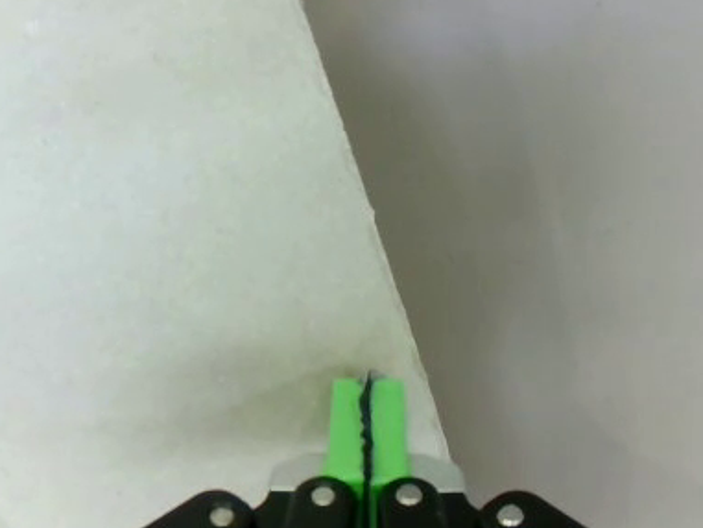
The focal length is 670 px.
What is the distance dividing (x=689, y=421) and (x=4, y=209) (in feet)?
0.82

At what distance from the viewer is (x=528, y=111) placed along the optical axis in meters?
0.20

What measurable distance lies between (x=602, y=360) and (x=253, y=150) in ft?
0.53

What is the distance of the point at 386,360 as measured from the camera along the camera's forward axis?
0.490ft

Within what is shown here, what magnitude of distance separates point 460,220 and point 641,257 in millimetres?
66

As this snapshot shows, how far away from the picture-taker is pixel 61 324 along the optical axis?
13.7cm

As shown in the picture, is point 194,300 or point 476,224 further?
point 476,224

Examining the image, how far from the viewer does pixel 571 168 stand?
20.4 cm

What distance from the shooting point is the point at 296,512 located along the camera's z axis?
10.2 centimetres

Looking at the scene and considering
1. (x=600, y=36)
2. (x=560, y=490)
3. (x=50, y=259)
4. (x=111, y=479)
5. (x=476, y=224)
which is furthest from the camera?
(x=560, y=490)

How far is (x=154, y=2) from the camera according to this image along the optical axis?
4.59 inches

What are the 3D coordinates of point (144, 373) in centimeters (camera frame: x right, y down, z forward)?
(-4.7, 2.5, 14.4)

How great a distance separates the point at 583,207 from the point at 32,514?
0.19 m

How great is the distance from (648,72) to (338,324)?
130 mm

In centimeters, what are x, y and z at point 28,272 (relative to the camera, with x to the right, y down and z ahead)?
(-7.0, 0.2, 13.2)

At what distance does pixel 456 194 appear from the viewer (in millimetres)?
211

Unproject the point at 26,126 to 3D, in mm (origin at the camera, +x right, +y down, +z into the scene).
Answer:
(-66, -28, 121)

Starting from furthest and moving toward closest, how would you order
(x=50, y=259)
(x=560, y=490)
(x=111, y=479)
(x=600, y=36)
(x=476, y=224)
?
(x=560, y=490), (x=476, y=224), (x=600, y=36), (x=111, y=479), (x=50, y=259)

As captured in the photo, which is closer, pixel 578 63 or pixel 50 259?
pixel 50 259

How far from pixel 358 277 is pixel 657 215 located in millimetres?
123

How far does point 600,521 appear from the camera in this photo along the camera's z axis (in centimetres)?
26.1

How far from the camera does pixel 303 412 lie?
0.15 metres

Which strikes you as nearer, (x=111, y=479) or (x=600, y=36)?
(x=111, y=479)
